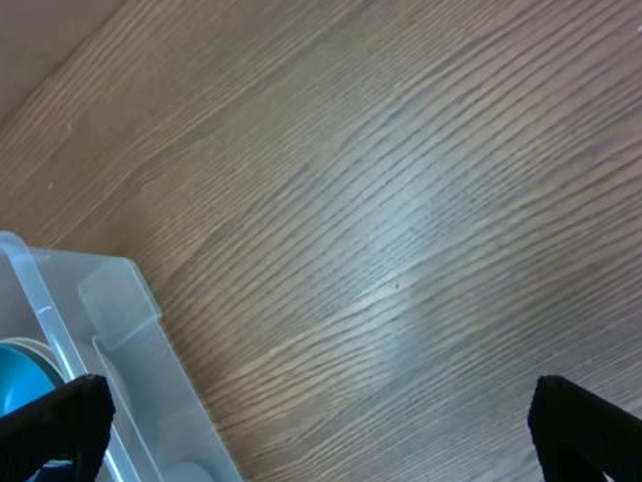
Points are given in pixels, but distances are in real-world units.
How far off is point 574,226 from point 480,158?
0.278 feet

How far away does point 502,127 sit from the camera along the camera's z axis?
342 mm

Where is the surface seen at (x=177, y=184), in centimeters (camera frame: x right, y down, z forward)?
(-13.8, -5.4, 42.2)

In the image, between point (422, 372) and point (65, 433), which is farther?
point (422, 372)

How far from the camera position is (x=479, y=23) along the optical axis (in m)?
0.35

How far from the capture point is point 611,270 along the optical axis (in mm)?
320

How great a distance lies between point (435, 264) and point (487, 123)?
11.8 centimetres

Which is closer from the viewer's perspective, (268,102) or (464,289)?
(464,289)

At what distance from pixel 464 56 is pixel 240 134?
0.662 ft

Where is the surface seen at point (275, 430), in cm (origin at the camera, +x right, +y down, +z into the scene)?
(-4.0, 16.8, 39.0)

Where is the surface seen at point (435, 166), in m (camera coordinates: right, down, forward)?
(0.092, -0.059, 0.355)

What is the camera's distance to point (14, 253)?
0.30 m

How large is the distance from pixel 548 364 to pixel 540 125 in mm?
179

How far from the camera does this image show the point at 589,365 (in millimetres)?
324

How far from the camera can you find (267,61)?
39.7 cm

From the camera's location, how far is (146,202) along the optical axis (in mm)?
431

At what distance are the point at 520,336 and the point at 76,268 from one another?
363mm

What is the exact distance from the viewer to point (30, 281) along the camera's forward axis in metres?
0.30

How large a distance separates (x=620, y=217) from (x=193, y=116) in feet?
1.20

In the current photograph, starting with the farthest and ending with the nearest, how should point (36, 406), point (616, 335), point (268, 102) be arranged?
point (268, 102) → point (616, 335) → point (36, 406)

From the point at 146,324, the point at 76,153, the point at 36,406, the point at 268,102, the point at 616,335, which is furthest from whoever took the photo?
the point at 76,153

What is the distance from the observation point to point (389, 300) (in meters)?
0.36

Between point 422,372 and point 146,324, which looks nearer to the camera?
point 422,372
